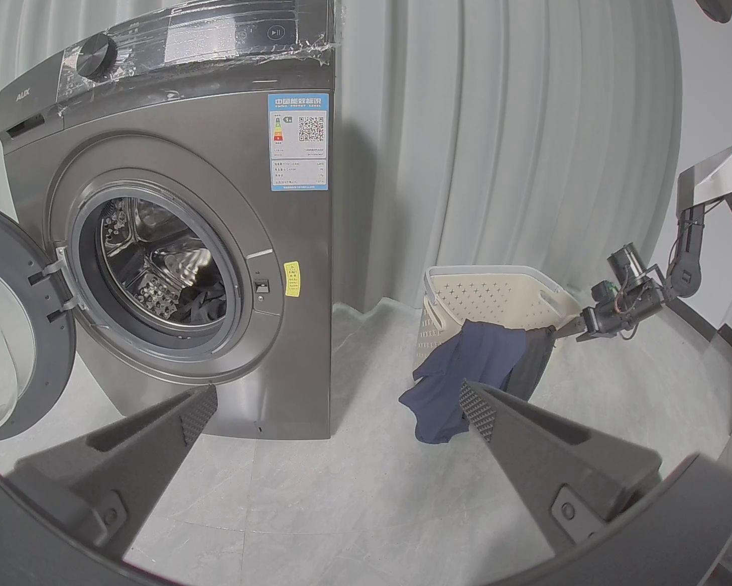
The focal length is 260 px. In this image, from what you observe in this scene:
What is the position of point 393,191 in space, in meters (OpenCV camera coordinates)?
(0.104, -0.356, 0.880)

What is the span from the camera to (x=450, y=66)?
0.609m

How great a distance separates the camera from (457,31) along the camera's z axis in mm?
538

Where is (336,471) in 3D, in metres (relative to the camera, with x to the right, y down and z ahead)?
(-0.060, 0.424, 0.560)

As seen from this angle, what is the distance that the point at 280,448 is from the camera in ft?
1.928

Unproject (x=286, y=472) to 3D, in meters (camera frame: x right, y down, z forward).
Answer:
(-0.173, 0.429, 0.538)

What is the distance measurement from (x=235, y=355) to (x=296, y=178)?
12.53 inches

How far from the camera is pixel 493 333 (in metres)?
0.483

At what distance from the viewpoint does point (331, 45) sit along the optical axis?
191 millimetres

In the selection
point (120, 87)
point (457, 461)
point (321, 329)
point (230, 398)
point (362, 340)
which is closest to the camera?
point (120, 87)

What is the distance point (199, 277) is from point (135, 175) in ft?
1.575

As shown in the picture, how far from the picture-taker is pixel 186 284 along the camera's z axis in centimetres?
65.0

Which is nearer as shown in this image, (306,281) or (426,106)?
(306,281)

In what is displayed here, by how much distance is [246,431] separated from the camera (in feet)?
1.819

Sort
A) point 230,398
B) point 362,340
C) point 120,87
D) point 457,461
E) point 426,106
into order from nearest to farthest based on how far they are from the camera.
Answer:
point 120,87
point 230,398
point 457,461
point 426,106
point 362,340

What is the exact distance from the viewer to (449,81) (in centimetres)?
63.7

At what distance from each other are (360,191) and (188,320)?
0.637 meters

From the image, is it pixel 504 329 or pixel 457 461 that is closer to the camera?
pixel 504 329

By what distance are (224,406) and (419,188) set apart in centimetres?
86.7

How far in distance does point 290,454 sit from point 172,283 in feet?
1.846

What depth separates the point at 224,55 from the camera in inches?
6.81

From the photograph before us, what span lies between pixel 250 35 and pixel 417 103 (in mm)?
717
